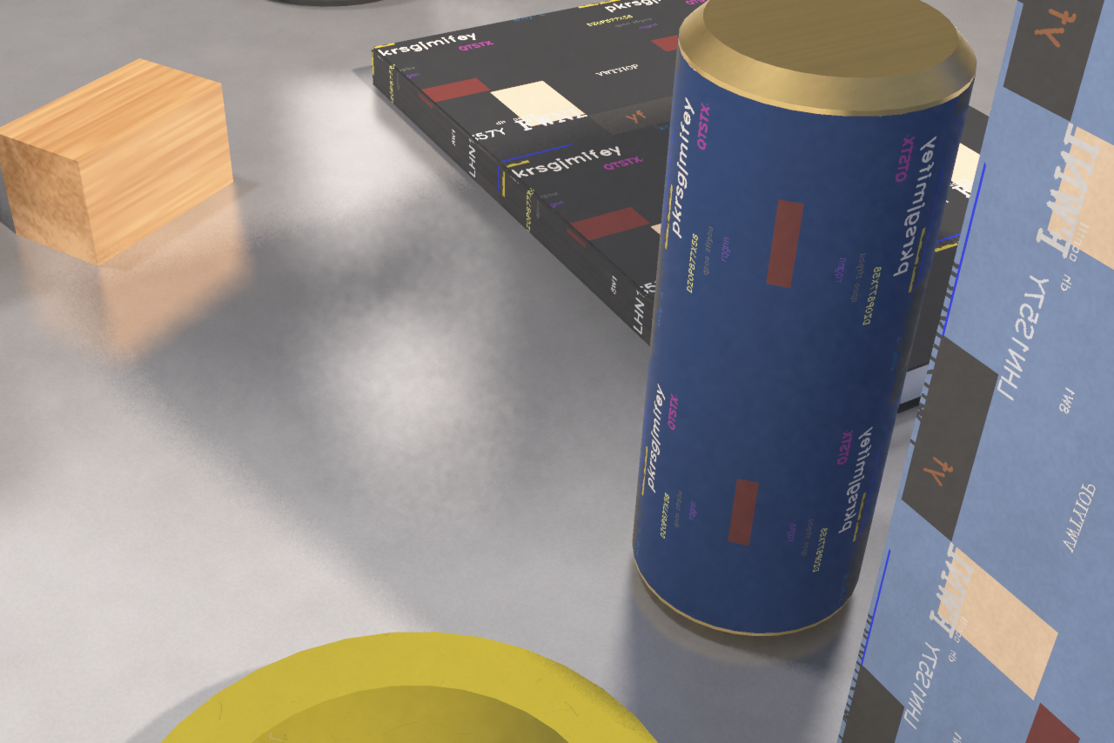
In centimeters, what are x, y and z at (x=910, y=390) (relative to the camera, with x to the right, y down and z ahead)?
(9.6, 0.5, 37.4)

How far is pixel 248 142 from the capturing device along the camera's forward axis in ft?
1.590

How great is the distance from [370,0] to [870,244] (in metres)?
0.393

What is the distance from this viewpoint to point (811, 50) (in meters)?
0.235

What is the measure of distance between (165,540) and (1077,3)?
0.243 m

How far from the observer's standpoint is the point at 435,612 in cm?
30.9

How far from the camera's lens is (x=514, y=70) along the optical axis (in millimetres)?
504

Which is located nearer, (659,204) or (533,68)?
(659,204)

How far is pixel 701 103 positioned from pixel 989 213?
80 millimetres

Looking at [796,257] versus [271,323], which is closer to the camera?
[796,257]

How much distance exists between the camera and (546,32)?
53.2cm

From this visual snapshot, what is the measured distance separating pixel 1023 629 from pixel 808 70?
9.7cm

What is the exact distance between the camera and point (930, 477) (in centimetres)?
19.4

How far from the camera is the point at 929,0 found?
61.2 cm

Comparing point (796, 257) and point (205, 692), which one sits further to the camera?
point (205, 692)

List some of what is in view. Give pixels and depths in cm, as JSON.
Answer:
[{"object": "can", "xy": [788, 296], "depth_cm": 24.8}]

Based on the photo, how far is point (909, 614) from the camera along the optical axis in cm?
20.8

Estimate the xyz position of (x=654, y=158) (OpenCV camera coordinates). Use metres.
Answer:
(0.032, -0.070, 0.453)
